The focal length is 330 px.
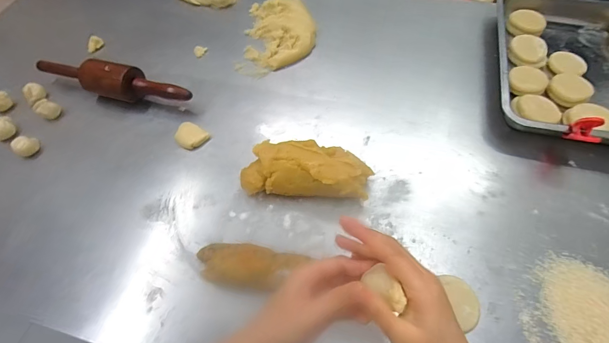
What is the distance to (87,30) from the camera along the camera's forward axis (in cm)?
79.1

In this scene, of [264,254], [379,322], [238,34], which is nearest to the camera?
[379,322]

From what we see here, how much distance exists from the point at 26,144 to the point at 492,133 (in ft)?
2.460

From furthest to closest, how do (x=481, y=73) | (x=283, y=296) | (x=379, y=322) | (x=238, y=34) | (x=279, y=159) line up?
(x=238, y=34) > (x=481, y=73) > (x=279, y=159) > (x=283, y=296) > (x=379, y=322)

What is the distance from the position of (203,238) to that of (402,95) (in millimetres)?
400

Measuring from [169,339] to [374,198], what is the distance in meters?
0.322

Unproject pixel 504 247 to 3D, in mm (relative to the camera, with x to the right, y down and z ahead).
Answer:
(267, 101, 445)

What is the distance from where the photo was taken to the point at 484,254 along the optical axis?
0.441 metres

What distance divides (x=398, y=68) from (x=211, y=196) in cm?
39.7

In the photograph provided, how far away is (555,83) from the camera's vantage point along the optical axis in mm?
557

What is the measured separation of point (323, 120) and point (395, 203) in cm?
18.2

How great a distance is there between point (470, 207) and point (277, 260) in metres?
0.283

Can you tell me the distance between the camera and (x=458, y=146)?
20.53 inches

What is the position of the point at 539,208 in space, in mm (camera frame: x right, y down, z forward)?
(332, 51, 469)

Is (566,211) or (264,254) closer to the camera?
(264,254)

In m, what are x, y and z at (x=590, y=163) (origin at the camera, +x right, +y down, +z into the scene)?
(0.426, -0.012, 0.495)

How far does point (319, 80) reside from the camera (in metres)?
0.599

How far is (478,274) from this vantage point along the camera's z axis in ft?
1.406

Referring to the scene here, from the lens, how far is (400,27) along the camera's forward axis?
65.3 centimetres

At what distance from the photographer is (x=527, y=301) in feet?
1.351

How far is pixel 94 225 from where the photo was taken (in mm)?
469

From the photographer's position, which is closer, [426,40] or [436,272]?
[436,272]
